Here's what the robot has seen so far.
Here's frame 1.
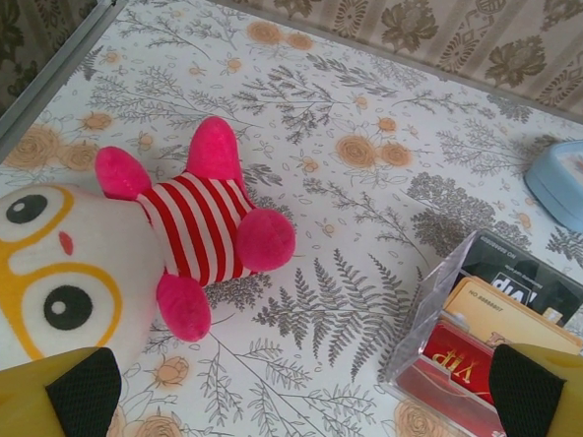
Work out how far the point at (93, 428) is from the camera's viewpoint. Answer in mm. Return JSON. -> {"answer_mm": 84}
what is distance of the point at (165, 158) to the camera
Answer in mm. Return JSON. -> {"answer_mm": 330}
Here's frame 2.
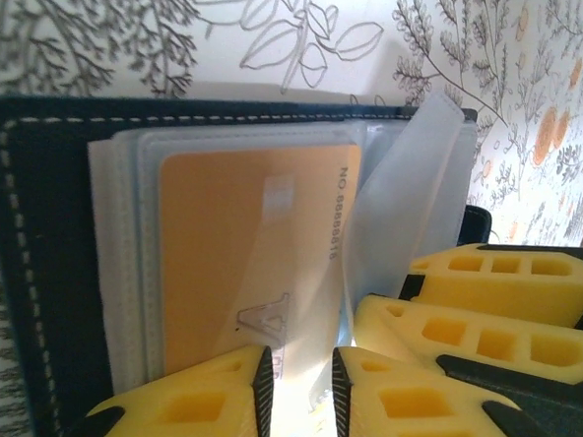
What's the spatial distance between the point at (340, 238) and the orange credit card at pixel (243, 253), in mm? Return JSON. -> {"answer_mm": 32}
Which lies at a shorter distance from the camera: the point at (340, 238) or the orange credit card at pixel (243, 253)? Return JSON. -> {"answer": "orange credit card at pixel (243, 253)"}
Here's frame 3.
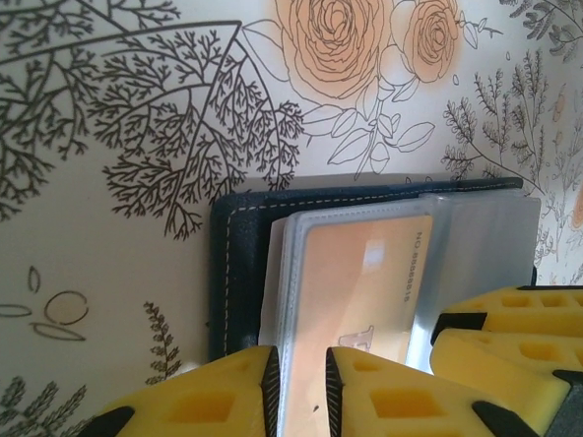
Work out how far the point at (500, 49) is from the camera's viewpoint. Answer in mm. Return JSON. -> {"answer_mm": 148}
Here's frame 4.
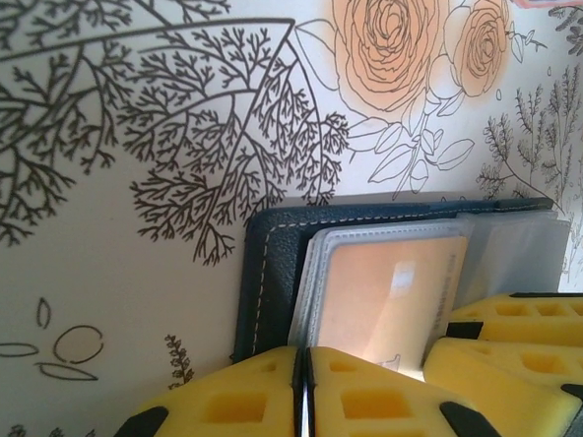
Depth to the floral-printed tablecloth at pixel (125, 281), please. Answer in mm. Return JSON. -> {"answer_mm": 66}
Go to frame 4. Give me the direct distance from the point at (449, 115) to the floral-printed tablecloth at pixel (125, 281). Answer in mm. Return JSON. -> {"answer_mm": 96}
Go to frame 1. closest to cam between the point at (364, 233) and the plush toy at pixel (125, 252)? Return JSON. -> {"answer": "plush toy at pixel (125, 252)"}
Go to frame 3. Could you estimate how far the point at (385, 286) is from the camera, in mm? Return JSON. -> {"answer_mm": 121}
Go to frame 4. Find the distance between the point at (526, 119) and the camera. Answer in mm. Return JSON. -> {"answer_mm": 143}
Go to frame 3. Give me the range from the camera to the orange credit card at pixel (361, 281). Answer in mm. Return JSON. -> {"answer_mm": 113}
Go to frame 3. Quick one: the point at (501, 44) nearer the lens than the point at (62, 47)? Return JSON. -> {"answer": false}
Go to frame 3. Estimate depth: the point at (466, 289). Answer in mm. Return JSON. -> {"answer_mm": 152}
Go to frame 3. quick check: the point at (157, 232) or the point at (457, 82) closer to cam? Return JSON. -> {"answer": "point at (157, 232)"}
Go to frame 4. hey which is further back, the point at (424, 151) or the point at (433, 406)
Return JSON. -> {"answer": "point at (424, 151)"}
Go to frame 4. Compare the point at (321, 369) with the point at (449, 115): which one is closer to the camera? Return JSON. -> {"answer": "point at (321, 369)"}
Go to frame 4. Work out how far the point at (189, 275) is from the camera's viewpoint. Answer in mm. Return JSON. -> {"answer_mm": 73}
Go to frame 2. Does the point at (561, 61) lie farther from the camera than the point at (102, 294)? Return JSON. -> {"answer": true}
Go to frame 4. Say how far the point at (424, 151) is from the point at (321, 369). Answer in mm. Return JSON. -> {"answer_mm": 67}
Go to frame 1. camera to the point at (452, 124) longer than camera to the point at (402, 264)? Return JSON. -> {"answer": true}
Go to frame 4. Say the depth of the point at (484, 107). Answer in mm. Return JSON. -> {"answer_mm": 122}
